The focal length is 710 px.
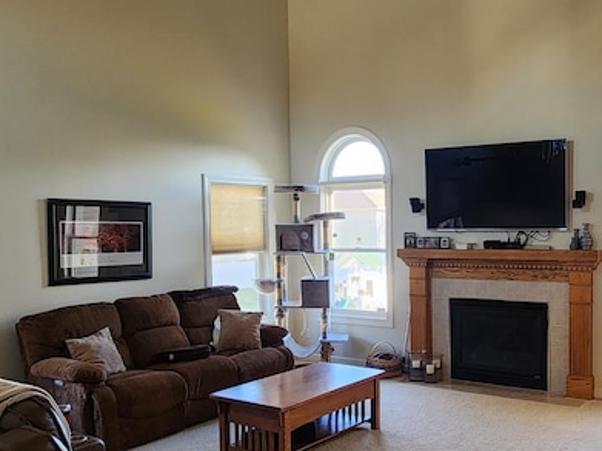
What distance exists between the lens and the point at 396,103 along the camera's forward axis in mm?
7485

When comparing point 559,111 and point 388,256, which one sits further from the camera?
point 388,256

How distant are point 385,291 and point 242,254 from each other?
160 centimetres

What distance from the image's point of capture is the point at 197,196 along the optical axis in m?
7.24

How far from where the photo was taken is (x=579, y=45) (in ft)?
20.5

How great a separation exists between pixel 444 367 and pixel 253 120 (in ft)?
10.9

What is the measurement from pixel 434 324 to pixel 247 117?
2970 mm

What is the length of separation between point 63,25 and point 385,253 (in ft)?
12.3

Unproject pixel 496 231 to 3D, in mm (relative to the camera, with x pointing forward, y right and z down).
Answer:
(6747, 1888, 58)

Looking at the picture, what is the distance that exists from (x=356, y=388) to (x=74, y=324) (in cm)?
228

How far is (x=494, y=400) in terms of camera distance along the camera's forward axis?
614 cm

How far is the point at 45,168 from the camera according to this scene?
5930 mm

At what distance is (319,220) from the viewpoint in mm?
7598

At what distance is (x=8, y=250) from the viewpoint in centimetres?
566

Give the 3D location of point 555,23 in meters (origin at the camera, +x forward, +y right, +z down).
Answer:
(6.38, 2.30, -1.83)

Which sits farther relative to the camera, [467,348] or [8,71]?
[467,348]

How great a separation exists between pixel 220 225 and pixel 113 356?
226 cm

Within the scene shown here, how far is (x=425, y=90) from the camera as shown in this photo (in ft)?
23.9

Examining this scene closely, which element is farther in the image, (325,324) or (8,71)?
(325,324)

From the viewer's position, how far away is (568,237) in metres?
6.30

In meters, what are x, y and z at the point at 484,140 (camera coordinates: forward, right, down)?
(6.84, 1.78, -0.82)
